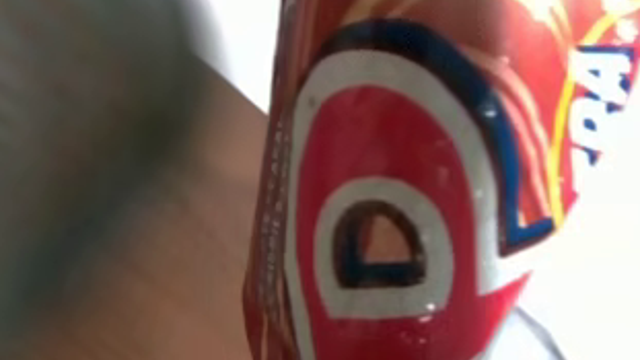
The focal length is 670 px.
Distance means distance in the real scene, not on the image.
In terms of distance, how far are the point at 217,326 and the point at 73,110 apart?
0.664 ft

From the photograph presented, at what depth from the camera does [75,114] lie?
1.708 feet

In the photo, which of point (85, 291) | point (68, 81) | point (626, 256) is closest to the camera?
point (85, 291)

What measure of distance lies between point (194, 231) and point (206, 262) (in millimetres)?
27

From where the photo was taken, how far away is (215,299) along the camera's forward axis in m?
0.53

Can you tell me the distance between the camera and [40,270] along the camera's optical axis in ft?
1.51

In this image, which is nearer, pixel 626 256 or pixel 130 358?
pixel 130 358

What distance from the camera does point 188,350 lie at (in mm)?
502

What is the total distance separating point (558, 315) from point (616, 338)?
66 millimetres

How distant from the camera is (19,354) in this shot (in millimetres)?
433

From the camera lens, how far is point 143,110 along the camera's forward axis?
55.9 centimetres

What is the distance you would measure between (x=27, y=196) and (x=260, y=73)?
0.745 ft

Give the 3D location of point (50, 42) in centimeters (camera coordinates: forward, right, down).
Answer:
(53.2, -21.4, -11.0)

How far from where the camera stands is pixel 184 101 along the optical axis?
0.58 m

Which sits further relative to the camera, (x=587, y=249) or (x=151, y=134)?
(x=587, y=249)

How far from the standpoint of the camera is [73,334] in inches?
18.00

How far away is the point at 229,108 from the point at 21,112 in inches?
7.15

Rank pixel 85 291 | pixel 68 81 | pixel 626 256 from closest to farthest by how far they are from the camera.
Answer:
pixel 85 291 → pixel 68 81 → pixel 626 256

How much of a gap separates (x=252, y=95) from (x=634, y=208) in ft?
1.17

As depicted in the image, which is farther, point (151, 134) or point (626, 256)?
point (626, 256)

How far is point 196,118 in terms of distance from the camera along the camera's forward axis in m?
0.59

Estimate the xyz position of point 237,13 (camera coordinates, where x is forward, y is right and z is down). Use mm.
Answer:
(561, -69, -140)

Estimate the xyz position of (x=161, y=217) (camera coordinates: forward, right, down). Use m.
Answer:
(0.532, -0.125, 0.029)
